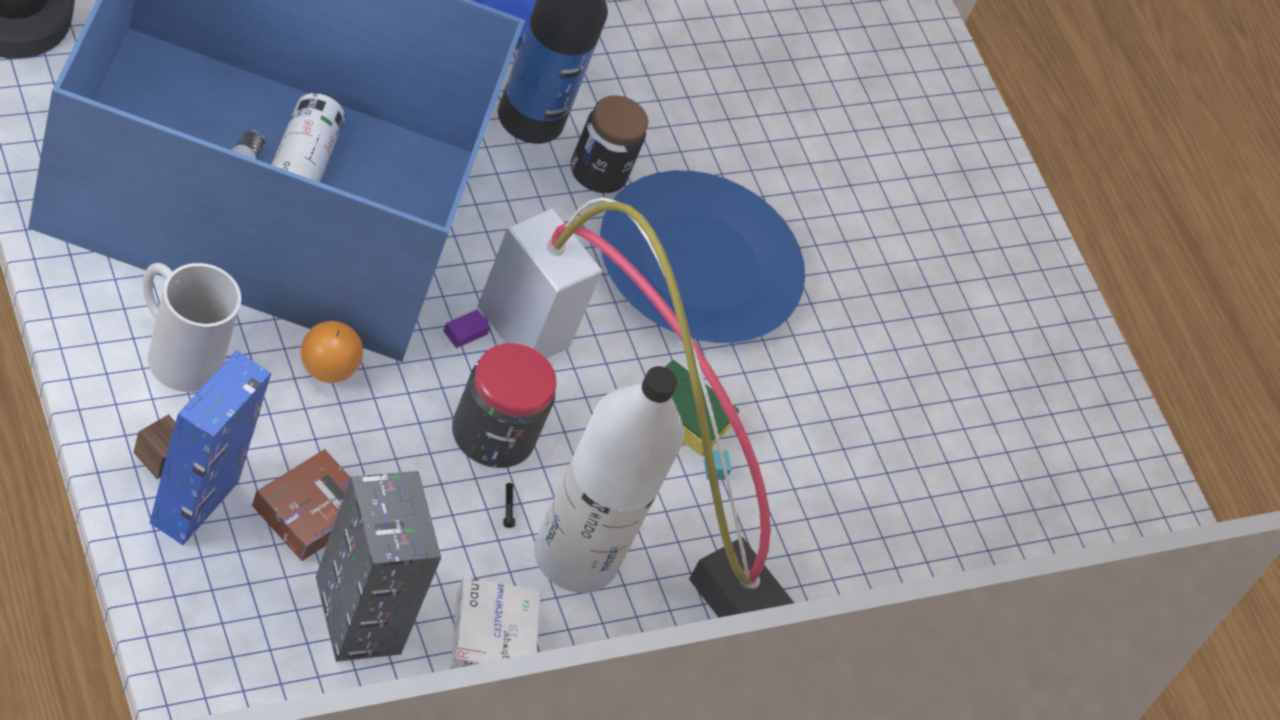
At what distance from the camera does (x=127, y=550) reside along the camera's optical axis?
2.815 meters

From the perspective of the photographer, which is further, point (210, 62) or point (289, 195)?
point (210, 62)

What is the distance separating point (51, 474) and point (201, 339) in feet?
3.462

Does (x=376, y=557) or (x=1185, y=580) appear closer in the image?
(x=376, y=557)

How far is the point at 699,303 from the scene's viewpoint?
3.170 m

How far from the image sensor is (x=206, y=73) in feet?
10.400

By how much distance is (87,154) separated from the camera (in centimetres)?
288.6

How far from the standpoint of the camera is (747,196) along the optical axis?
10.702 feet

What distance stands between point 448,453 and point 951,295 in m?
0.636

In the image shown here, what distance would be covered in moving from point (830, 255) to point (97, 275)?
0.805 m

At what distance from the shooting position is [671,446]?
2.750 m

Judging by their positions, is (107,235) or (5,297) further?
(5,297)

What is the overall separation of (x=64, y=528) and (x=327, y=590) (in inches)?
42.80

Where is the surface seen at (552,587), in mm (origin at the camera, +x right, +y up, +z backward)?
(-86, -224, -2920)

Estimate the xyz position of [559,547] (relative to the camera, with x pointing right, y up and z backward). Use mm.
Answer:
(-78, -182, -2881)

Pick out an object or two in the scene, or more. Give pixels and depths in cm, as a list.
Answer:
- mug [190, 323]: 284.4 cm
- box [377, 565]: 266.9 cm

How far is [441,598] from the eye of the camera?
2.878 metres

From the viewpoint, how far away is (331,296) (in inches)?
116.93
